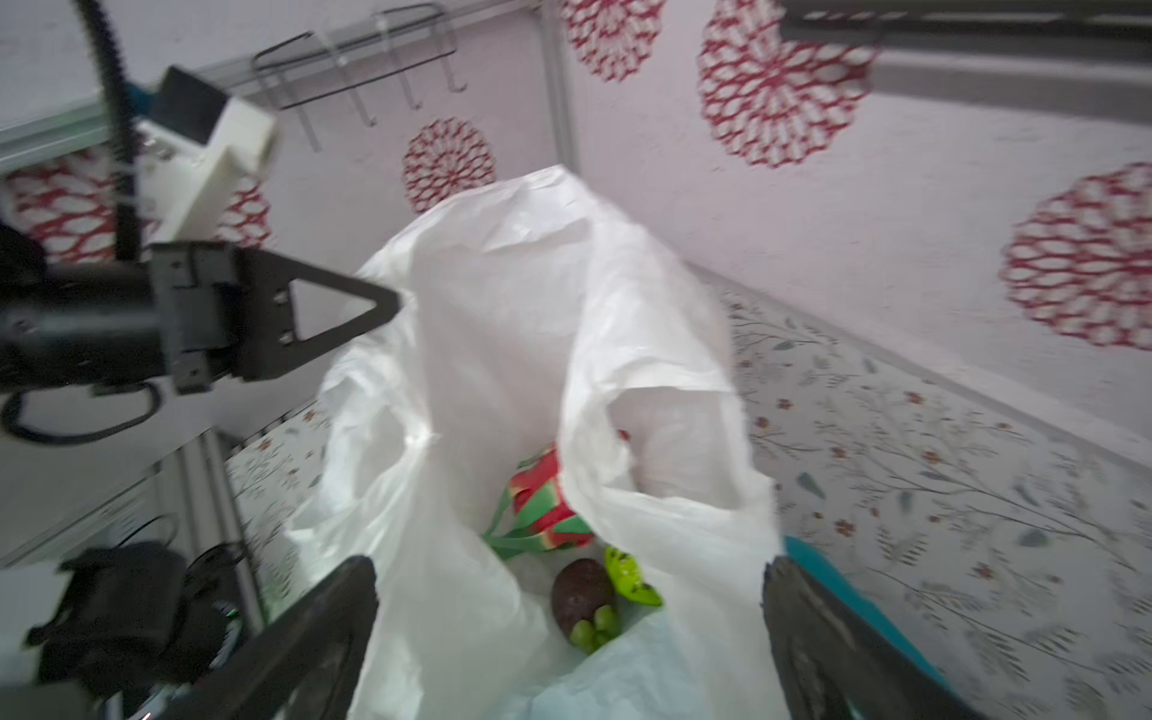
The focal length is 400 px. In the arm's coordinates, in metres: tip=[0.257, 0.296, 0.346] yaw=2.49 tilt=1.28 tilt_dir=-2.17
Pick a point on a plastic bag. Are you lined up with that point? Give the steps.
Plastic bag: at (506, 293)
Spot straight below the gripper: (625, 709)
Offset right in the picture ≈ -0.061 m
Offset up in the picture ≈ 0.222 m
Picture right, in the arm's axes = (cos(yaw), sin(yaw)) = (cos(2.49), sin(2.49)) = (-0.795, 0.606)
Picture up, in the arm's axes = (-sin(yaw), cos(yaw)) = (-0.606, -0.795)
Move = offset right × picture right + offset up × picture up = -0.061 × (-0.795, 0.606) + 0.222 × (-0.606, -0.795) = (-0.086, -0.213) m
New position = tip + move = (0.257, 0.296) + (-0.086, -0.213) = (0.171, 0.083) m
Length of the move = √((-0.086)² + (-0.213)²) = 0.230 m
Lined up (within 0.02 m)? 0.230 ≥ 0.02, so no
